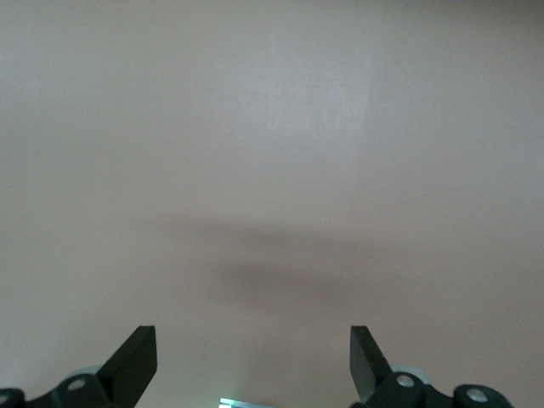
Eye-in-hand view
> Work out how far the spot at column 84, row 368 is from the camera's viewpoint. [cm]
Close to 70.5 centimeters.
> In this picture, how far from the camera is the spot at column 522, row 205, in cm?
Estimated at 59.3 centimeters.
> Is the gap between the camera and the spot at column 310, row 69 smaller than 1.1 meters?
yep
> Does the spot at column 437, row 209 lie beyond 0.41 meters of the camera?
yep
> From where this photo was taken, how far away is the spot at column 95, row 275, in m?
Maybe 0.668 meters.
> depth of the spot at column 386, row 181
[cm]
60.2 centimeters, roughly.
